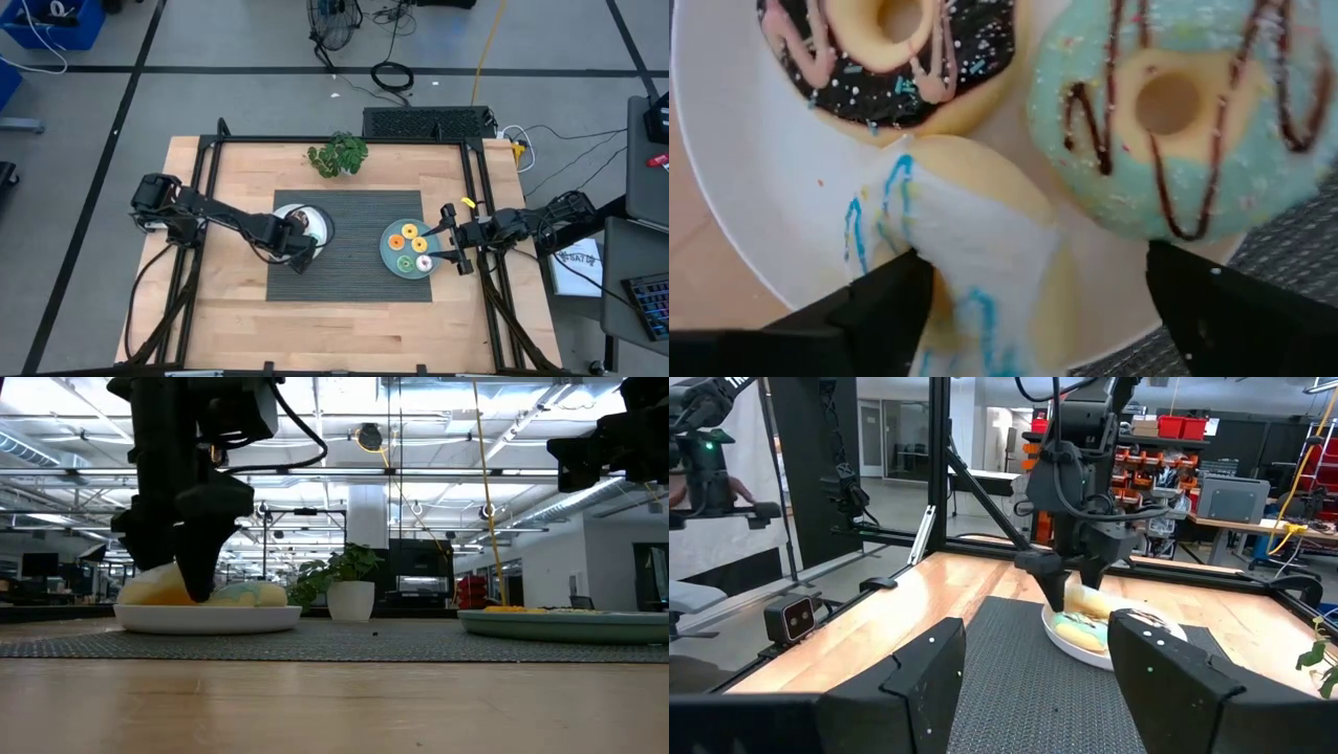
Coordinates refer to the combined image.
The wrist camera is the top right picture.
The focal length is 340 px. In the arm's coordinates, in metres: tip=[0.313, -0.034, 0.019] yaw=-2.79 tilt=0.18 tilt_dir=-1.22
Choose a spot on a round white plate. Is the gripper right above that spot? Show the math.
Round white plate: at (742, 199)
Where the gripper would land: (1037, 251)
Gap right in the image ~ -0.103 m
Gap up in the image ~ 0.014 m
Image right, in the arm's axes = (cos(yaw), sin(yaw)) = (cos(-2.79), sin(-2.79)) = (-0.939, -0.344)
Image up, in the arm's axes = (-sin(yaw), cos(yaw)) = (0.344, -0.939)
Move = gap right * image right + gap up * image up = -0.103 * (-0.939, -0.344) + 0.014 * (0.344, -0.939) = (0.102, 0.022) m
Target = tip + move = (0.313, -0.034) + (0.102, 0.022) = (0.415, -0.012) m
Distance to move = sqrt(0.102**2 + 0.022**2) = 0.104 m
Lined up (within 0.02 m)? 0.104 >= 0.02, so no
